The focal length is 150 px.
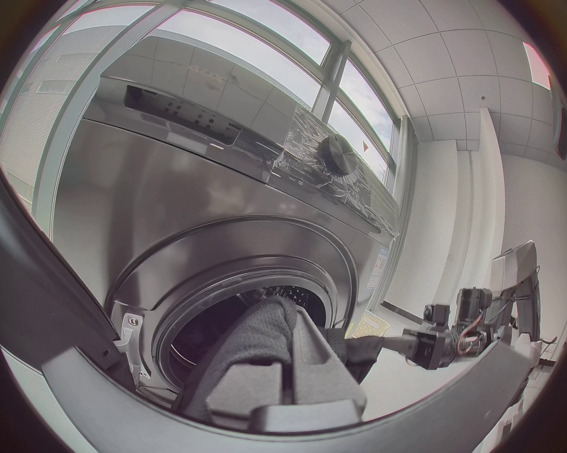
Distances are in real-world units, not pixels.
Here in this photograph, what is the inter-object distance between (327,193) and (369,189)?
0.375ft

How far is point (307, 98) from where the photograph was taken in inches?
40.70

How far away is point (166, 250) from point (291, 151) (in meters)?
0.16

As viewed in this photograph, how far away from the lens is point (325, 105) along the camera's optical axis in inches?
37.68

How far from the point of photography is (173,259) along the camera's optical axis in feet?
0.42

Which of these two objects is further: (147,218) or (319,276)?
(319,276)

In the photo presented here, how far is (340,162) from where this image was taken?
0.18 meters

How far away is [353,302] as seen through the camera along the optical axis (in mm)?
305

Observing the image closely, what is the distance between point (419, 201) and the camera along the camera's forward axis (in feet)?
5.77

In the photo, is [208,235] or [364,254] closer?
[208,235]

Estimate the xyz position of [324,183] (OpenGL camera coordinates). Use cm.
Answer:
(5.2, 5.4, -18.8)

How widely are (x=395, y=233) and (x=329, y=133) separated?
0.29 meters

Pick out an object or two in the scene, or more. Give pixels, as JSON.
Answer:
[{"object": "garment", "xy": [253, 342]}]

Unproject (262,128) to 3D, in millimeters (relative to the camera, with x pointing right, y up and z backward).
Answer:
(-20, 96, -134)

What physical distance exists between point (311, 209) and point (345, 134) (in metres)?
1.49

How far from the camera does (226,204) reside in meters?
0.14

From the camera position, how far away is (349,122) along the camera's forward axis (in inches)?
49.64

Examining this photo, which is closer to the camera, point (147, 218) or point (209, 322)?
point (147, 218)
